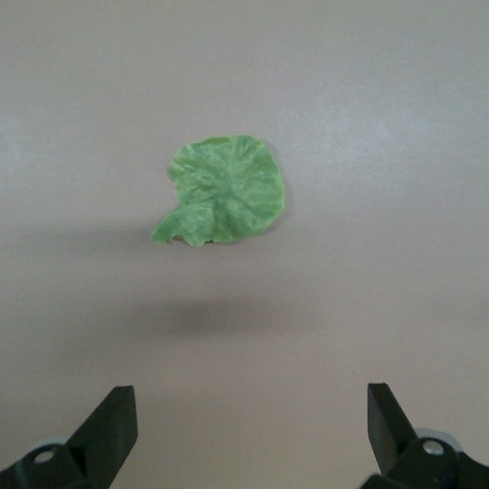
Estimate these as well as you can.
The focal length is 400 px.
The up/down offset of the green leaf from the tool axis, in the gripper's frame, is 0.099m up.
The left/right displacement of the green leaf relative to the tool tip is 0.036m left.
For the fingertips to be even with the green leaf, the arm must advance 0.234m.
